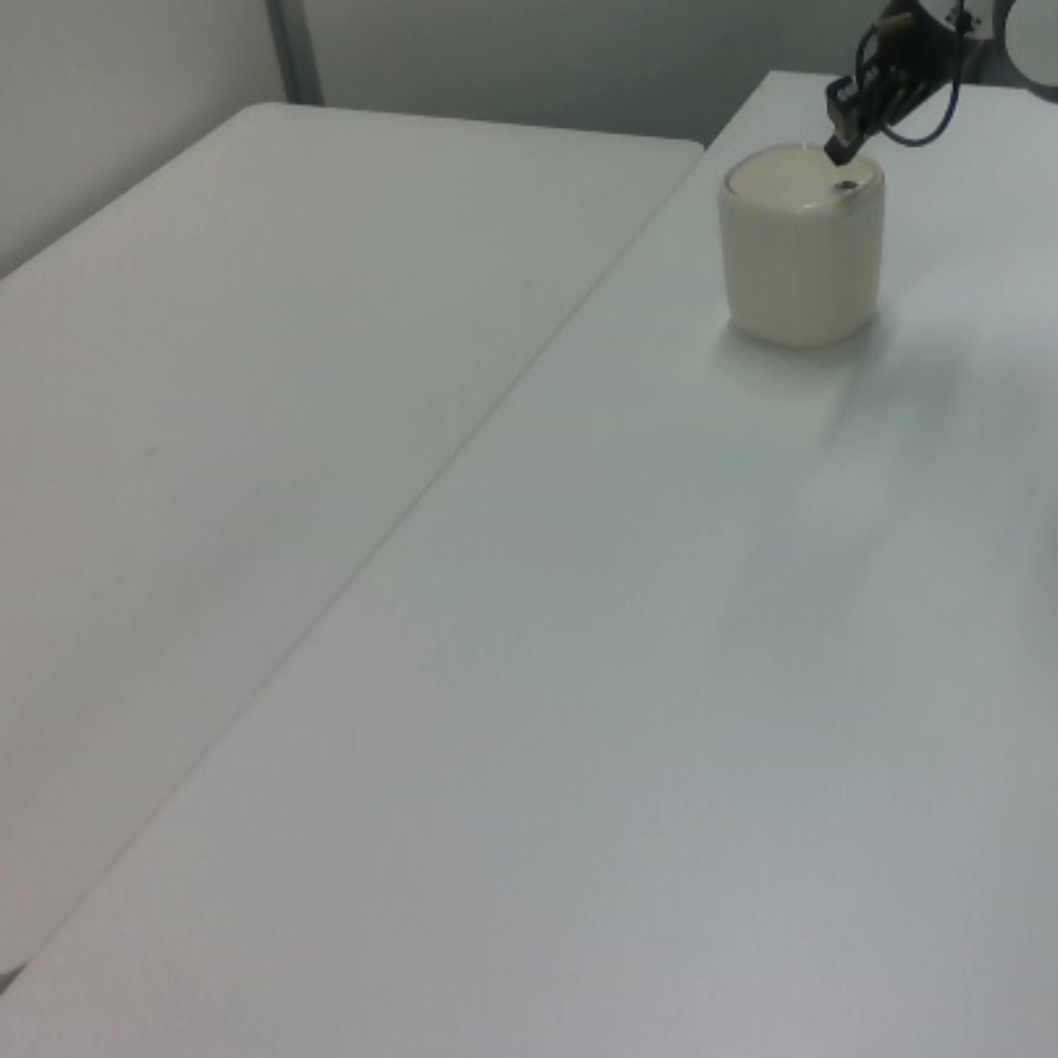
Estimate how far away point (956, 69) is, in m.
1.20
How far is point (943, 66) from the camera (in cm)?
119.4
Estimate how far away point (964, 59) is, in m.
1.20
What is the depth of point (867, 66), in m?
1.22
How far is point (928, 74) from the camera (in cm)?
119.9
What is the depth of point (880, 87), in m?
1.22
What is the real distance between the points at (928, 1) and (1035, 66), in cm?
15.1
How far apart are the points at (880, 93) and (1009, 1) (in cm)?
20.9
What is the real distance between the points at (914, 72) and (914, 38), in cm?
2.8
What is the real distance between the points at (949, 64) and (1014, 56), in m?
0.16
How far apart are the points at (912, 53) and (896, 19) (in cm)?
2.7
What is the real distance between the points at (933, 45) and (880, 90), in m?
0.06
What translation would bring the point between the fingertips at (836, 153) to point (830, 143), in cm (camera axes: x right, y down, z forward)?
-0.6, -0.4, -2.0
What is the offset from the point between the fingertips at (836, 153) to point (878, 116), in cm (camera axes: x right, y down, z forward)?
2.6, -1.3, -7.0
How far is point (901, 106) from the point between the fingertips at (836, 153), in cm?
7.9
